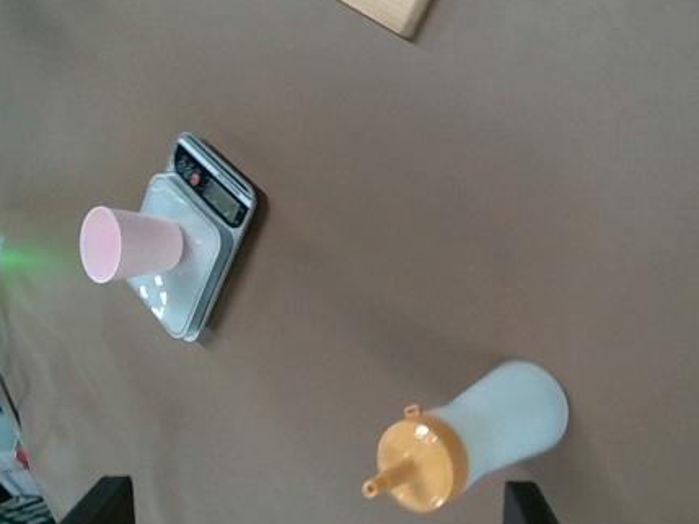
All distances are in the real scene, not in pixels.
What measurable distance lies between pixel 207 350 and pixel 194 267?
0.109 metres

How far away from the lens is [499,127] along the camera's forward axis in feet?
1.605

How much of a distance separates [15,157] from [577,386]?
937 mm

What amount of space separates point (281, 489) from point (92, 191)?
1.604ft

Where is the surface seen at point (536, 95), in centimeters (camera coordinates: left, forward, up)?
(-14.0, 46.8, 12.5)

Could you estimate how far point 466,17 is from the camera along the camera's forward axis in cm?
50.2

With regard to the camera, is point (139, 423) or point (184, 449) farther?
point (139, 423)

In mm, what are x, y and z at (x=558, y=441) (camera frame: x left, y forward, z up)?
(-155, 462, -134)

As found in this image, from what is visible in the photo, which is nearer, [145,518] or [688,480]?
[688,480]

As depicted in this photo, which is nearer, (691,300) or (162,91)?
(691,300)

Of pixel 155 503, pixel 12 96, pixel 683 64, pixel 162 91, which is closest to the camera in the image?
pixel 683 64

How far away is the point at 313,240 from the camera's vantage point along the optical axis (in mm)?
619

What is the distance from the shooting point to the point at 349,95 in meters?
0.582

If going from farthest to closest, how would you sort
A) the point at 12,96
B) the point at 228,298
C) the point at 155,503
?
1. the point at 12,96
2. the point at 155,503
3. the point at 228,298

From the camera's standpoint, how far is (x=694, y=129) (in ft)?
1.315

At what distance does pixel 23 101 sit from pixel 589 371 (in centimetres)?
93.3

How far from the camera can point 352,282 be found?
1.934ft

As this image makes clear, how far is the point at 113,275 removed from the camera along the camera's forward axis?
626 millimetres

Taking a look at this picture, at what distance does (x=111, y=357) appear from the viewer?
86.5 cm

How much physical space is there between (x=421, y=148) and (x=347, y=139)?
0.082m

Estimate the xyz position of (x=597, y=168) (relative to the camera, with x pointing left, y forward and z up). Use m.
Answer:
(-0.176, 0.442, 0.067)

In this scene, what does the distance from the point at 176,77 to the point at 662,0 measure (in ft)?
1.745

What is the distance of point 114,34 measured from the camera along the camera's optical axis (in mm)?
824
